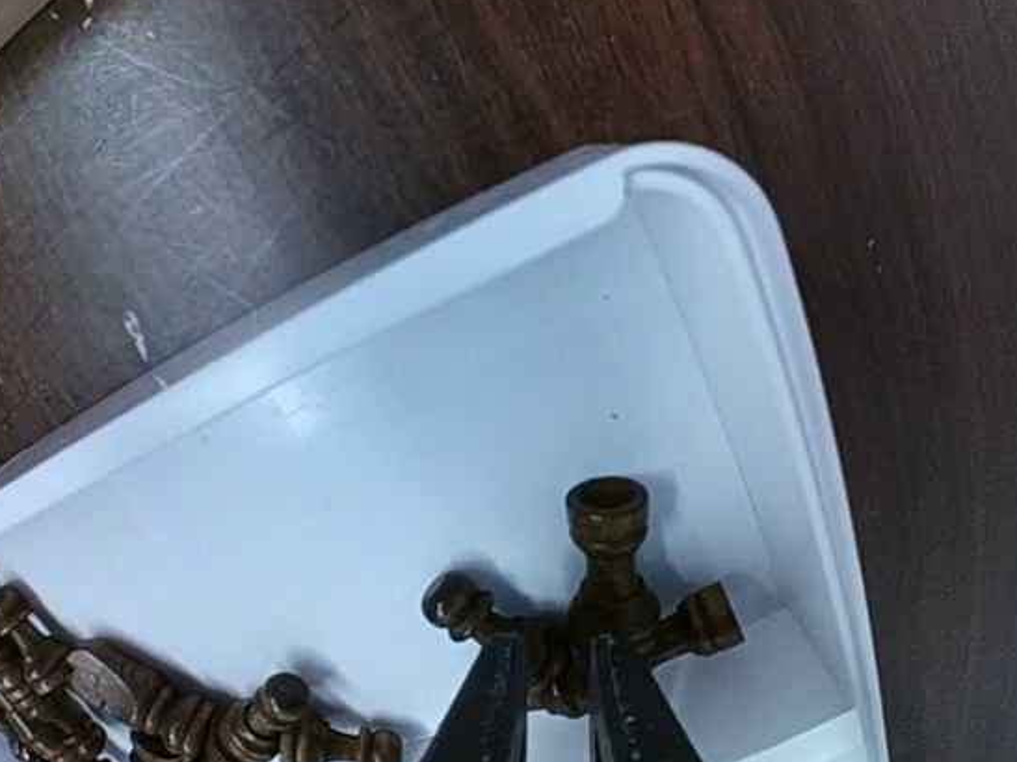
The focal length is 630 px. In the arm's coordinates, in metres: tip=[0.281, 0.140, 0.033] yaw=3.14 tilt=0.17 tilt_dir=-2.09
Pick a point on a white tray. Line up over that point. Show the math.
White tray: pixel (251, 517)
Going straight down, the gripper lands at: (548, 584)
Offset right in the image ≈ -0.055 m
Offset up in the image ≈ 0.016 m
Image right, in the arm's axes = (cos(yaw), sin(yaw)) = (cos(3.14), sin(3.14)) = (-1.000, 0.002)
Image up, in the arm's axes = (-sin(yaw), cos(yaw)) = (-0.002, -1.000)
Move = offset right × image right + offset up × image up = -0.055 × (-1.000, 0.002) + 0.016 × (-0.002, -1.000) = (0.055, -0.016) m
Goal = tip + move = (0.281, 0.140) + (0.055, -0.016) = (0.336, 0.124) m
Distance to move = √(0.055² + (-0.016)²) = 0.057 m
Lined up before the move (within 0.02 m)? 0.057 ≥ 0.02, so no
